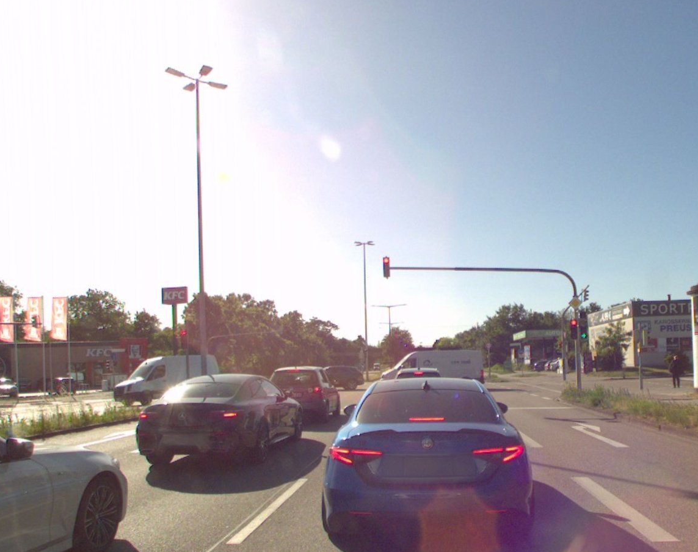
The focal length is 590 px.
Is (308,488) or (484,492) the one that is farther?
(308,488)

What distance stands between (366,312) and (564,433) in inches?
1958

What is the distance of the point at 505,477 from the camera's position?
14.4ft

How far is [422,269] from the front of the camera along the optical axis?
24933mm

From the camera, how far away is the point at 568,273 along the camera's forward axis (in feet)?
79.0

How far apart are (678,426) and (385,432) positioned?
10.3m

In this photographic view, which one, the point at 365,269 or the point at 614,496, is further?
the point at 365,269

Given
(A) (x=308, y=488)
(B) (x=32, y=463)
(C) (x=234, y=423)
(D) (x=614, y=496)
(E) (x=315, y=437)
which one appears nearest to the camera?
(B) (x=32, y=463)

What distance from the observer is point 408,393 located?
16.4ft

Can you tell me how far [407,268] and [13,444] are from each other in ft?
70.1

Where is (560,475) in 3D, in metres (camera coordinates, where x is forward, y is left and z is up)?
(7.55, -2.92, -2.67)

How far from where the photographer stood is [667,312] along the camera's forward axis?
51461 mm

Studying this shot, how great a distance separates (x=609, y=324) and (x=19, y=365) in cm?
6676

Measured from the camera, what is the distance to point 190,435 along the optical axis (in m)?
8.89

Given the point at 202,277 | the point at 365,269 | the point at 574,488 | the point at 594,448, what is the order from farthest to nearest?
the point at 365,269 > the point at 202,277 > the point at 594,448 > the point at 574,488

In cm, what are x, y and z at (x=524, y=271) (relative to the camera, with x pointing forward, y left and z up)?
(2447, -753, 17)

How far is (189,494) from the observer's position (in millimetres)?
7209

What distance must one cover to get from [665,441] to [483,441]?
26.8ft

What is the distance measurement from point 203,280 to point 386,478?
23.7 meters

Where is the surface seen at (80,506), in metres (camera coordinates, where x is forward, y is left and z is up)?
(4.76, 2.09, -1.81)

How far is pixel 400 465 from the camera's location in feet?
15.0

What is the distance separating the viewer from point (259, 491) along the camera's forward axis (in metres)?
7.20

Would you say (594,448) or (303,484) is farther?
(594,448)
